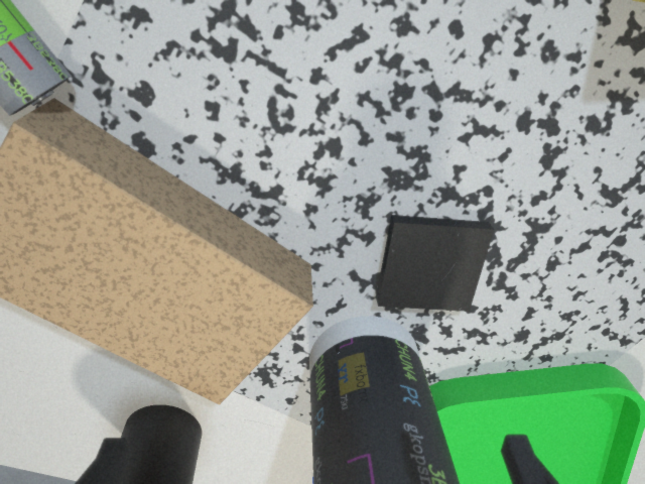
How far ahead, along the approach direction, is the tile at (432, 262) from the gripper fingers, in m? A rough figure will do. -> 0.11 meters
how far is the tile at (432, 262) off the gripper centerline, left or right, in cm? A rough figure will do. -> right: 5 centimeters
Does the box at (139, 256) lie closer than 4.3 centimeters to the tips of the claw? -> no
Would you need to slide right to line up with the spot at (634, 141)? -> yes
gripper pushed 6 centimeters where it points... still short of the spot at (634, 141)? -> yes
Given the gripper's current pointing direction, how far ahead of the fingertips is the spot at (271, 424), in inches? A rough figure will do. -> 4 inches
